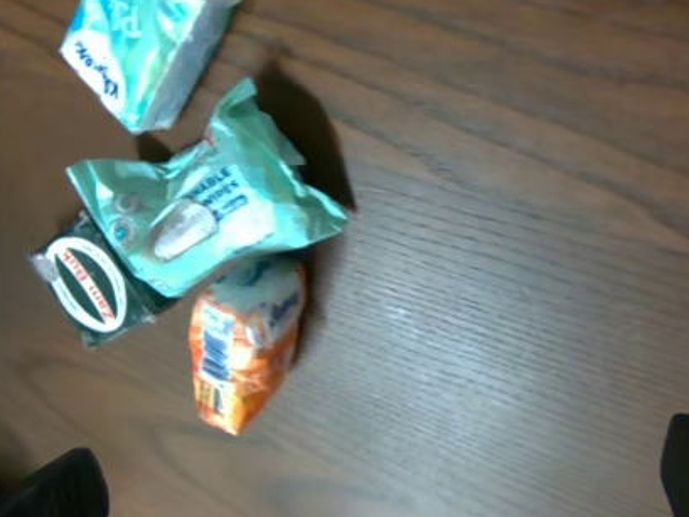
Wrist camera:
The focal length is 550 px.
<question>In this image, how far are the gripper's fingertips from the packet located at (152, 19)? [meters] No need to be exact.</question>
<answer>0.19</answer>
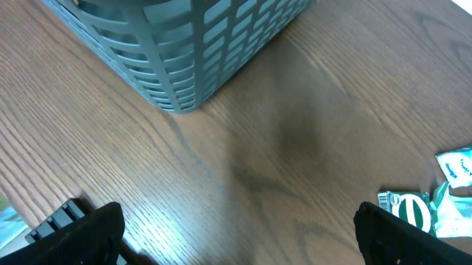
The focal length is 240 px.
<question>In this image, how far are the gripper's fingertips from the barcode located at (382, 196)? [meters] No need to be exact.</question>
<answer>0.32</answer>
